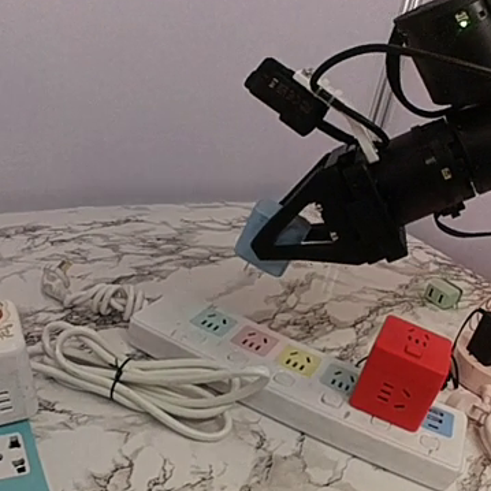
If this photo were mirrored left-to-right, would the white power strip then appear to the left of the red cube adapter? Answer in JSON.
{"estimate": "no"}
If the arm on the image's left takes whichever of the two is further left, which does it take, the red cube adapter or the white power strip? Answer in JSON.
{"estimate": "the white power strip"}
